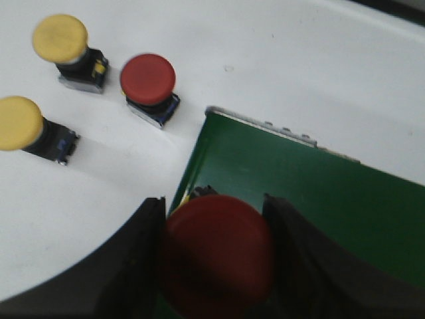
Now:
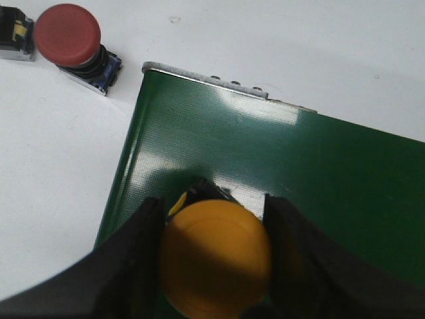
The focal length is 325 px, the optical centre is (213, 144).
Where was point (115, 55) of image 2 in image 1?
[176, 95]
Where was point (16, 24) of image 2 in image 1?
[96, 63]
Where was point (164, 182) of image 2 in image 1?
hidden
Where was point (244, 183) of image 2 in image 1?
hidden
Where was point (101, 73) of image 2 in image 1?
[165, 110]
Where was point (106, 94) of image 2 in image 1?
[162, 128]
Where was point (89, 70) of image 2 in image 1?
[156, 107]
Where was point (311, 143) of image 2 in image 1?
[353, 190]
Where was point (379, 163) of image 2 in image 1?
[415, 215]
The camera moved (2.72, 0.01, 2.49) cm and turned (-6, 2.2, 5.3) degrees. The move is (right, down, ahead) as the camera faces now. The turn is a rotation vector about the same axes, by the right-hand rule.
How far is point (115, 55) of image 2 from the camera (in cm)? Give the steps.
In image 1: (176, 95)
Lens distortion: small
Corrected for the turn = (176, 95) rotated by (6, -2.2, -5.3) degrees = (156, 64)
Parallax in x = 156 − 115 = 41 px
Pixels from centre = 156 − 213 = -57 px
Depth = (focal length × move right − pixels from centre × move ahead) ÷ parallax = (325 × 2.72 − (-57) × 2.49) ÷ 41 = (884 − (-141.93)) ÷ 41 = 1025.93 ÷ 41 = 25.0 cm
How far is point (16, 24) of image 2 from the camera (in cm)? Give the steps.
In image 1: (96, 63)
Lens distortion: small
Corrected for the turn = (96, 63) rotated by (6, -2.2, -5.3) degrees = (69, 37)
Parallax in x = 69 − 16 = 53 px
Pixels from centre = 69 − 213 = -144 px
Depth = (focal length × move right − pixels from centre × move ahead) ÷ parallax = (325 × 2.72 − (-144) × 2.49) ÷ 53 = (884 − (-358.56)) ÷ 53 = 1242.56 ÷ 53 = 23.4 cm
